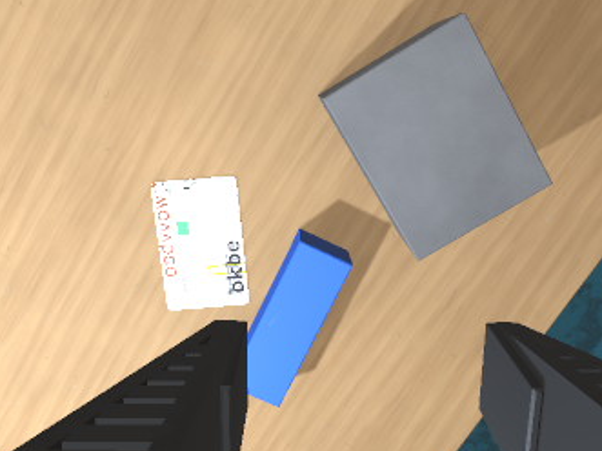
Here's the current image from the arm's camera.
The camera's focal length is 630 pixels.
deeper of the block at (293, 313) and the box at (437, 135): The block.
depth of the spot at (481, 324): 42.4 cm.
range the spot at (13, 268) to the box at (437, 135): 28.0 cm.
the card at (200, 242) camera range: 40.7 cm.
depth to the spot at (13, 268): 41.0 cm.
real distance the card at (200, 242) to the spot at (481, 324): 19.6 cm.
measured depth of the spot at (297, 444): 44.2 cm.
